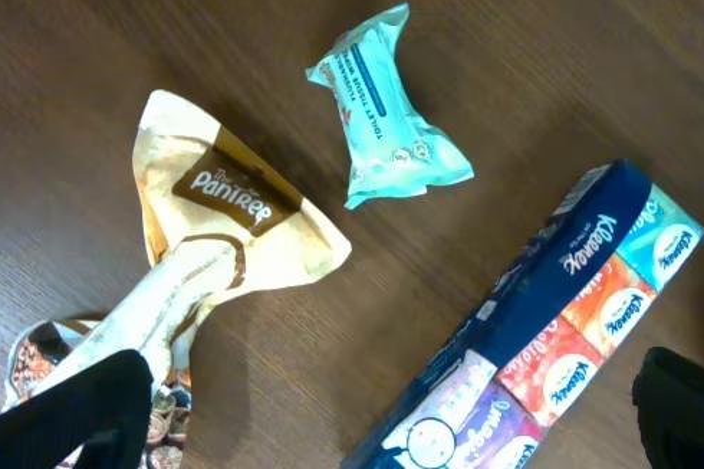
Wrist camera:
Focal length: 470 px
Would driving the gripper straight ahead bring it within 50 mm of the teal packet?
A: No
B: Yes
B: Yes

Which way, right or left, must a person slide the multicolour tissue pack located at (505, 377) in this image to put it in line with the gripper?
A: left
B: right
A: left

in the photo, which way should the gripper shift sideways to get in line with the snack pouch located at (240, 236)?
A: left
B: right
A: left

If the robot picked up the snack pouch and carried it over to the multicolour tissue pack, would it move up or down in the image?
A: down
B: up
A: down

